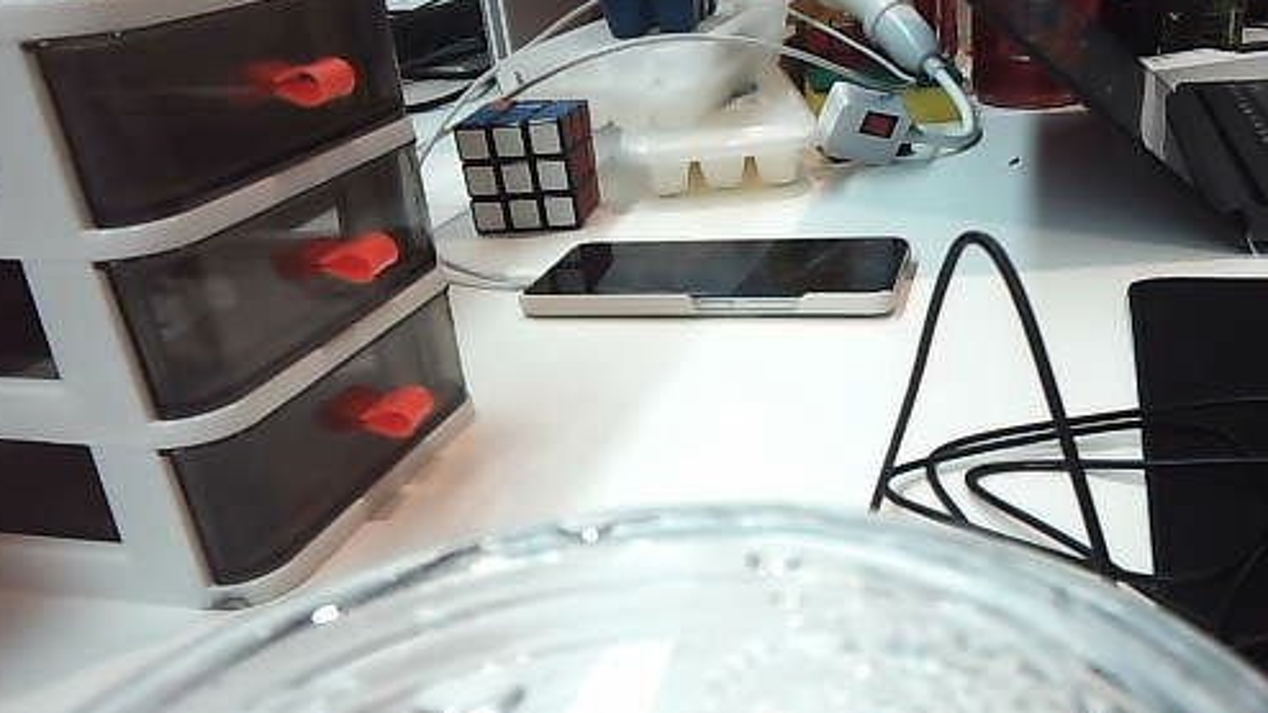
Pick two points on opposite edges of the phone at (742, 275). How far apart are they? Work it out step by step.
Real size ≈ 16.6 cm
Edges: (542, 275), (912, 275)
Size in pixels = 912 − 542 = 370 px
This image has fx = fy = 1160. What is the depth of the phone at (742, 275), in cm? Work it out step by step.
Depth = focal length × real size / size in pixels = 1160 × 16.6 / 370 = 52.0 cm
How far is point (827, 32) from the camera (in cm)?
82.5
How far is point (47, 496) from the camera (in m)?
0.328
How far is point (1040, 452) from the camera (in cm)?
36.3
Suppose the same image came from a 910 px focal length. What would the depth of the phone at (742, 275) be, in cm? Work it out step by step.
Depth = focal length × real size / size in pixels = 910 × 16.6 / 370 = 40.8 cm
